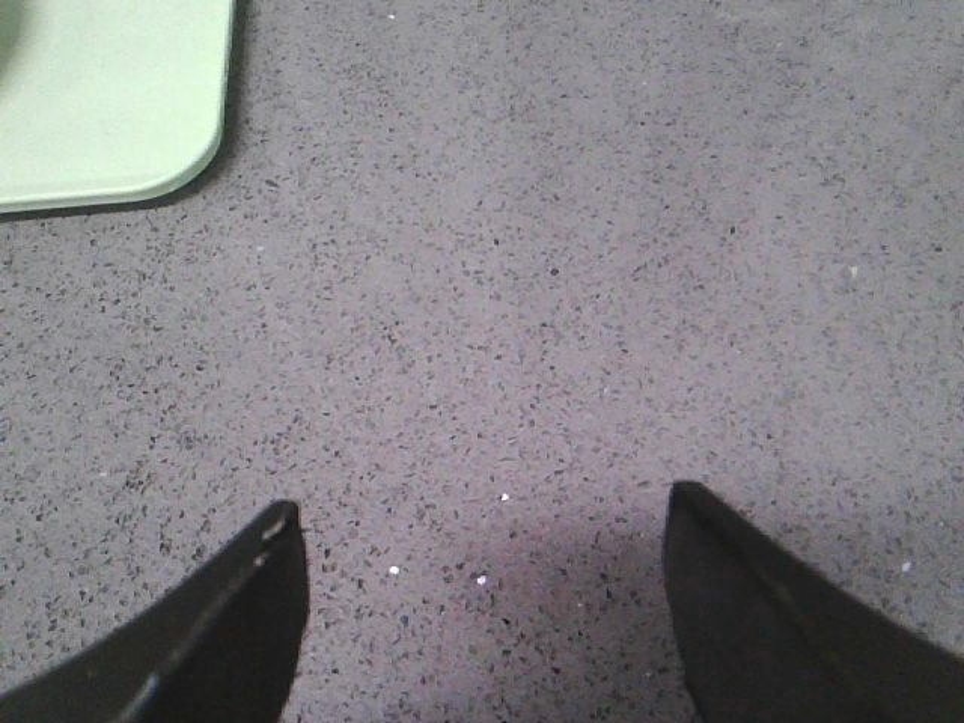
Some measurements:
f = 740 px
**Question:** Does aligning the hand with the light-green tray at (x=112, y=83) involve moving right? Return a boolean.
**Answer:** False

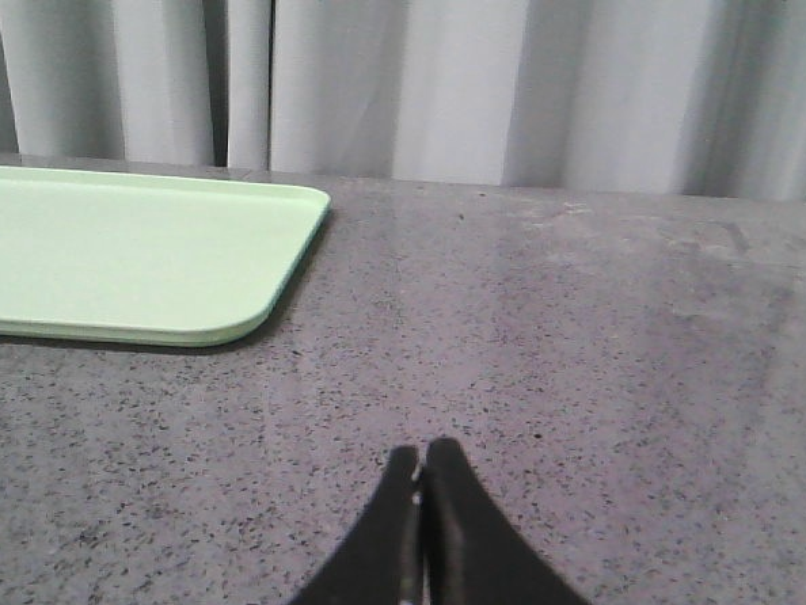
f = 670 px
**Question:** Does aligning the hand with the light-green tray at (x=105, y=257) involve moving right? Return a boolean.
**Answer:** False

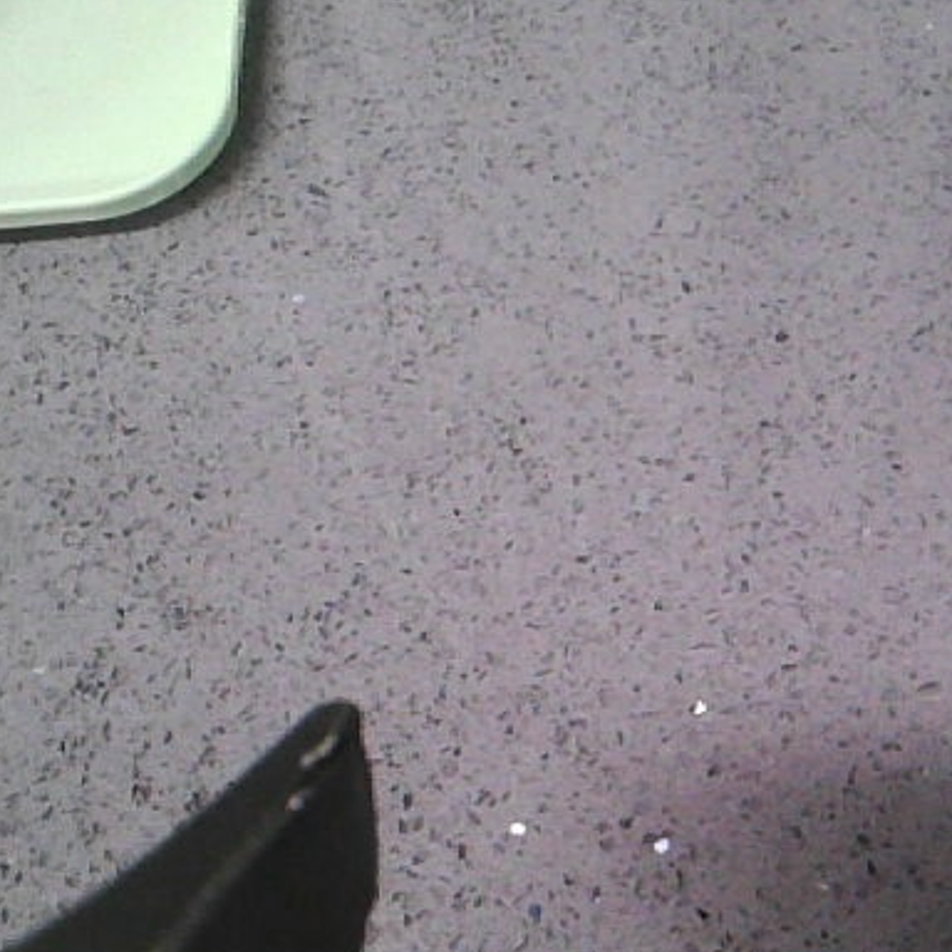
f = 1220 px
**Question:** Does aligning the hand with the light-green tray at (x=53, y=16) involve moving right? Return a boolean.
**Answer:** False

